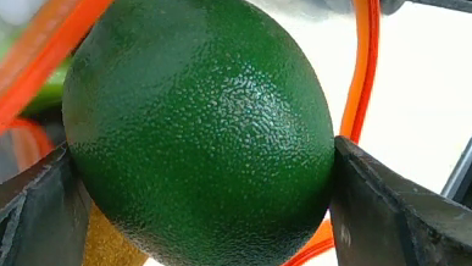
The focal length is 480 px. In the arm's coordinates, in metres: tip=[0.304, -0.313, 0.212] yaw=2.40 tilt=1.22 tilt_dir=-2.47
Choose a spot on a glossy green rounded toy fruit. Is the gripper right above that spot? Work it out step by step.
Glossy green rounded toy fruit: pixel (198, 126)
Where the gripper would land: (211, 148)
Gap right in the picture ≈ -0.021 m
Gap up in the picture ≈ -0.004 m
Picture right, in the arm's axes = (cos(yaw), sin(yaw)) = (cos(2.40), sin(2.40)) = (-0.737, 0.675)
Picture up, in the arm's axes = (-sin(yaw), cos(yaw)) = (-0.675, -0.737)
Move = gap right × picture right + gap up × picture up = -0.021 × (-0.737, 0.675) + (-0.004) × (-0.675, -0.737) = (0.018, -0.011) m
New position = tip + move = (0.304, -0.313) + (0.018, -0.011) = (0.322, -0.324) m
Distance to move = √(0.018² + (-0.011)²) = 0.021 m
Lined up (within 0.02 m)? 0.021 ≥ 0.02, so no
